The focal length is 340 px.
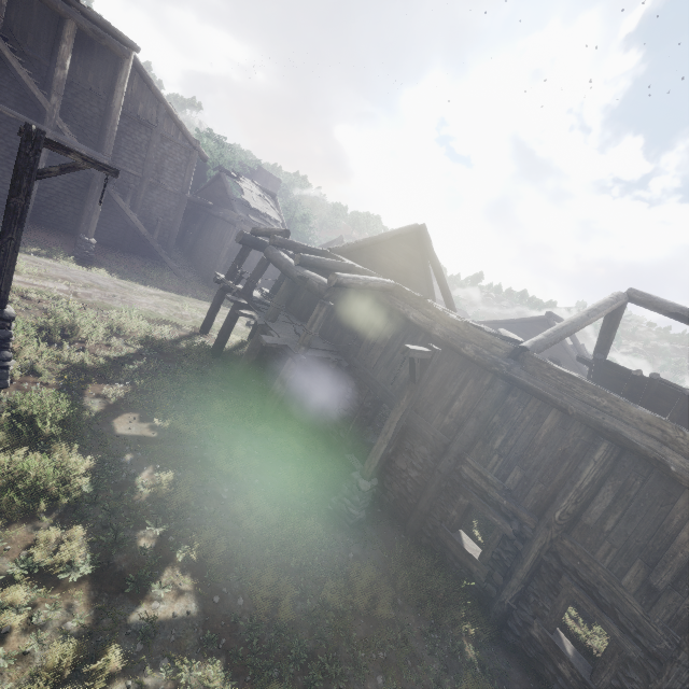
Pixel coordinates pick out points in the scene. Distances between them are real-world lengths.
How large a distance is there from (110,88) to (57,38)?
99.7 inches

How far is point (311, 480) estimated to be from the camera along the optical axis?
9148 millimetres

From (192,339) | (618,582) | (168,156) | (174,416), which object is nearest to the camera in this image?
(618,582)

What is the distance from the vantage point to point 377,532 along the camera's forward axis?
8.66m

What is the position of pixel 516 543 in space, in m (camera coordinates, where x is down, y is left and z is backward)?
(4.29, -3.71, -7.45)

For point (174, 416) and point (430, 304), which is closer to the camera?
point (174, 416)

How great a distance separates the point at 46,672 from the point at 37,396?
509cm

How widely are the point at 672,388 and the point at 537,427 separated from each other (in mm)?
7691

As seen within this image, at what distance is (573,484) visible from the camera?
697 centimetres

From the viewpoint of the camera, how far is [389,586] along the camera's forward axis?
6938 mm

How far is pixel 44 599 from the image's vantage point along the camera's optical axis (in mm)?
4574

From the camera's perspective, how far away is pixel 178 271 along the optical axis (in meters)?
23.0

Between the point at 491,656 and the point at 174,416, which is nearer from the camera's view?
the point at 491,656

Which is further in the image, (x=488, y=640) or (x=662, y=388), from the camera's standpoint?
(x=662, y=388)

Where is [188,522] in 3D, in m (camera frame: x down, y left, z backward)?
(3.41, 2.97, -6.59)

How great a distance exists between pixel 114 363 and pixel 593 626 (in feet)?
49.2

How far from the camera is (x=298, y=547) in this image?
6906 millimetres

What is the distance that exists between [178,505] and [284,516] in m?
2.12

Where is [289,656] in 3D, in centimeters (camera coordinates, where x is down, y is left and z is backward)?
(465, 83, -514)

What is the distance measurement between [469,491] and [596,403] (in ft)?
11.2

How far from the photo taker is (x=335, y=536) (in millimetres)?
7898

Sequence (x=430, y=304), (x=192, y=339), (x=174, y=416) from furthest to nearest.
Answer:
(x=192, y=339) > (x=430, y=304) > (x=174, y=416)

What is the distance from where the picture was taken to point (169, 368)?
38.5 feet
